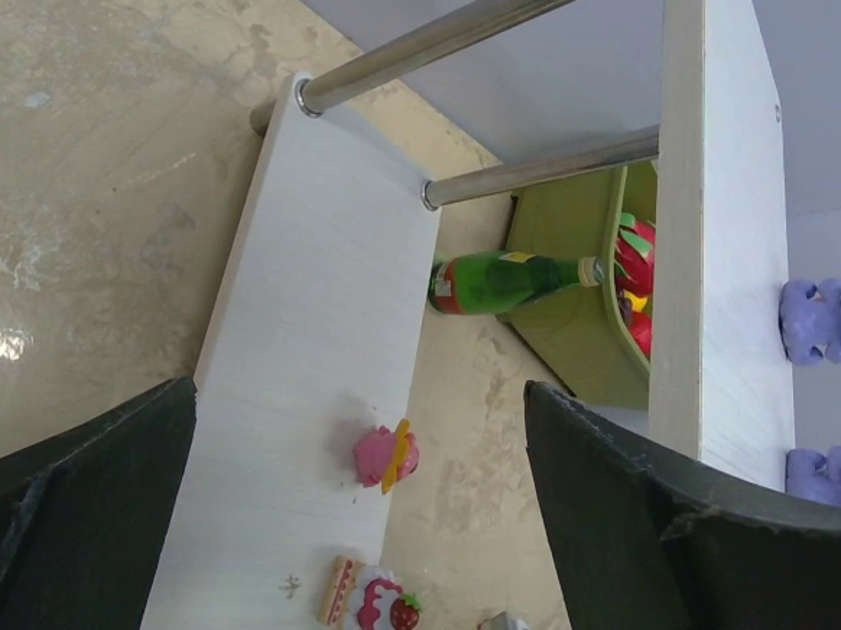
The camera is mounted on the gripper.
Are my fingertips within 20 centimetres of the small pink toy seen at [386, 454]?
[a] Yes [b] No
[b]
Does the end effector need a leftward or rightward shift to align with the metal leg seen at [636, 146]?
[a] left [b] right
[b]
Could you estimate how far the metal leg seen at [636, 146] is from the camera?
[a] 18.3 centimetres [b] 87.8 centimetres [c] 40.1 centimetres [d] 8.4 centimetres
[c]
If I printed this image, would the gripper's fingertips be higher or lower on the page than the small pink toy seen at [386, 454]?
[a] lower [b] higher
[b]
